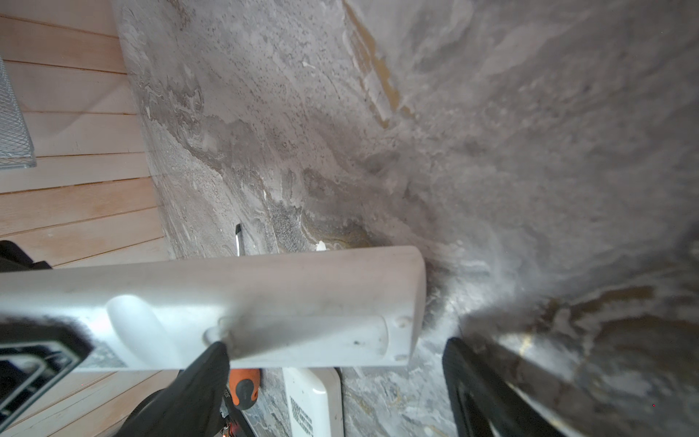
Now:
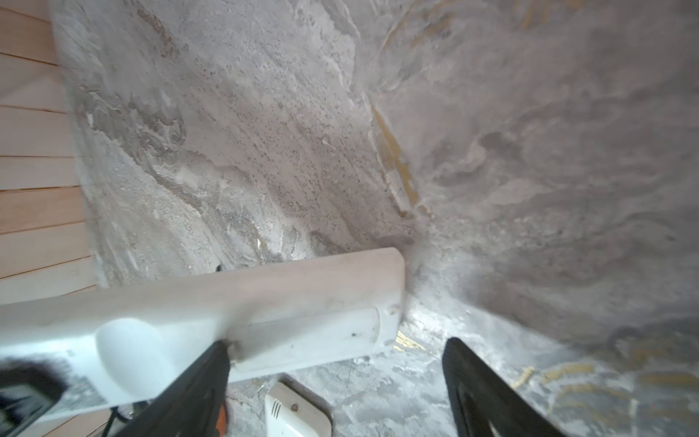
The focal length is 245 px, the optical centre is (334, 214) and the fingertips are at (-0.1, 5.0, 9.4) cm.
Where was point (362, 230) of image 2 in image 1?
[348, 156]
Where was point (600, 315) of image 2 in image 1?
[661, 206]
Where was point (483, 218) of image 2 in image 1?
[477, 100]
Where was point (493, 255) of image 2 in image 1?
[494, 148]
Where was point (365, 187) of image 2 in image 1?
[346, 103]
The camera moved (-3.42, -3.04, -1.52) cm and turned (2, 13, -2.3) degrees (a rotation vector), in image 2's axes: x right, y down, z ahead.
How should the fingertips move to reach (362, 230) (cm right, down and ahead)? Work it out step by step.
Same point in image 1: (348, 156)
Lens distortion: small
Without the rotation = (348, 156) rotated by (-2, -13, 2.3) degrees = (294, 164)
Parallax in x = 294 - 362 = -68 px
Pixels from centre = 294 - 334 = -40 px
Depth = (focal length * move right - pixels from centre * move ahead) / parallax = (245 * (-3.42) - (-40) * (-1.52)) / (-68) = (-837.9 - 60.8) / (-68) = -898.7 / (-68) = 13.2 cm
Right of the camera = (x - centre x) * depth / focal length = (362 - 334) * 13.2 / 245 = 1.5 cm
Down from the camera = (y - centre y) * depth / focal length = (230 - 214) * 13.2 / 245 = 0.9 cm
Offset = (right, down, depth) - fingertips = (1.5, 0.9, 13.2) - (-0.1, 5.0, 9.4) = (1.6, -4.1, 3.8) cm
Between the fingers? no
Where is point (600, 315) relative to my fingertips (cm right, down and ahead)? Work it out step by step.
Same point in image 1: (661, 206)
Lens distortion: small
Without the rotation = (661, 206) rotated by (-2, -13, 2.3) degrees = (541, 225)
Parallax in y = 225 - 315 = -90 px
Pixels from centre = 225 - 214 = 11 px
Depth = (focal length * move down - pixels from centre * move ahead) / parallax = (245 * (-3.04) - 11 * (-1.52)) / (-90) = (-744.8 - (-16.72)) / (-90) = -728.08 / (-90) = 8.1 cm
Right of the camera ~ 8.9 cm
Down from the camera ~ 3.1 cm
Offset = (right, down, depth) - fingertips = (8.9, 3.1, 8.1) - (-0.1, 5.0, 9.4) = (9.0, -1.9, -1.3) cm
Between the fingers? no
